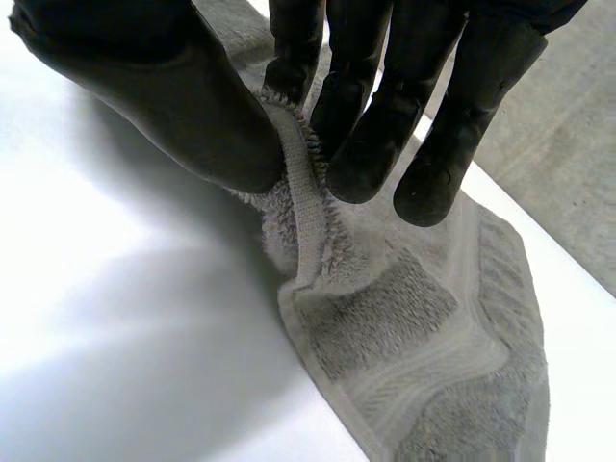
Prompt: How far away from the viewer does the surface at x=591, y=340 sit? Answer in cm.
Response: 37.5

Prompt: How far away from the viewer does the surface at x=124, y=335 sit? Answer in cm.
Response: 13.7

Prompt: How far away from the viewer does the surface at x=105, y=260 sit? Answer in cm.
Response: 15.1

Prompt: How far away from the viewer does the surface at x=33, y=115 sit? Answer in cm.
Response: 17.5

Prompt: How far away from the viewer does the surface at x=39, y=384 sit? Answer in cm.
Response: 11.9

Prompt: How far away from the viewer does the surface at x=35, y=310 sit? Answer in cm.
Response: 13.0

